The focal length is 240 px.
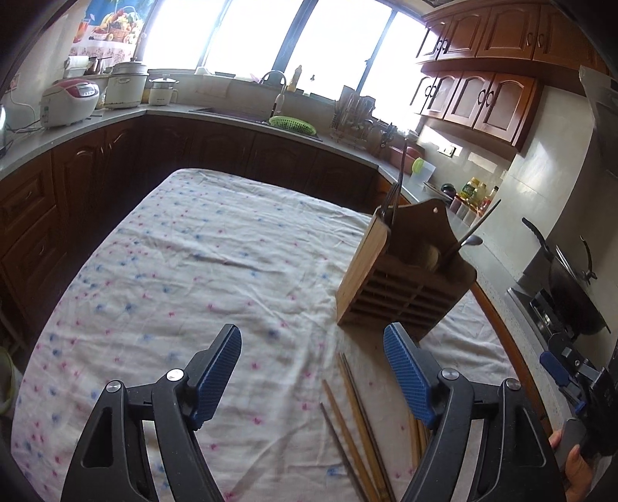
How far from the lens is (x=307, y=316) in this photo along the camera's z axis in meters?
0.29

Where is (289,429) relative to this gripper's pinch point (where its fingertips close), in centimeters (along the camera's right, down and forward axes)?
(-2.1, 11.3, 4.4)

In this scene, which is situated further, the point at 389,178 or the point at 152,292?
the point at 389,178

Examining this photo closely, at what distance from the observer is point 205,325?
22.8 centimetres

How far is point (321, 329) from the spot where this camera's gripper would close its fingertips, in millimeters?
158

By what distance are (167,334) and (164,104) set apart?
5.257ft

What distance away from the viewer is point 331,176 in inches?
50.49

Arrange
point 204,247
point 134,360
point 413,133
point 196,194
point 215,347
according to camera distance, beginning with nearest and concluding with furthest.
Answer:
point 215,347 → point 134,360 → point 204,247 → point 196,194 → point 413,133

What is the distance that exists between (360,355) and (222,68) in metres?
2.09

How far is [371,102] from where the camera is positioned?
1363 mm

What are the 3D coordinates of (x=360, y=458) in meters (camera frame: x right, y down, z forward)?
(0.045, 0.183, 0.166)

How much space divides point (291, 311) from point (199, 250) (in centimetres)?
15.5

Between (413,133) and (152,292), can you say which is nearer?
(152,292)

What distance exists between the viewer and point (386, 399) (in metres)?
0.23

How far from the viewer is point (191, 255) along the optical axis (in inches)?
11.67

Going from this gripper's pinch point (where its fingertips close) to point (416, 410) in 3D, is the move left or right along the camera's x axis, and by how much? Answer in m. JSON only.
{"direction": "right", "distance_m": 0.039}

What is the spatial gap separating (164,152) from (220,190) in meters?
1.00

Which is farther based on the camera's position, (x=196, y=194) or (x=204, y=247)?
(x=196, y=194)

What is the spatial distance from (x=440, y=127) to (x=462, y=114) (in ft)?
1.81

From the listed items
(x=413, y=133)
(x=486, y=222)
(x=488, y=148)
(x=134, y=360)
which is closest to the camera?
(x=134, y=360)

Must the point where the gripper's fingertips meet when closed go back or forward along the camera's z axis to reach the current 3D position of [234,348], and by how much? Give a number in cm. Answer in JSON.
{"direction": "back", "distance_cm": 2.9}

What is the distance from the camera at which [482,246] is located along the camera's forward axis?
2.493ft

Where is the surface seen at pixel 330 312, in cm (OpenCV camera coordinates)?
(2.4, 6.5, 31.0)

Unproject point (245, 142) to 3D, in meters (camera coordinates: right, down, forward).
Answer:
(-0.359, -0.646, 1.113)

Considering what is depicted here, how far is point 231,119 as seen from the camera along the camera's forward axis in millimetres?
1029

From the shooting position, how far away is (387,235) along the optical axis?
226 mm

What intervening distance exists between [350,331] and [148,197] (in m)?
0.43
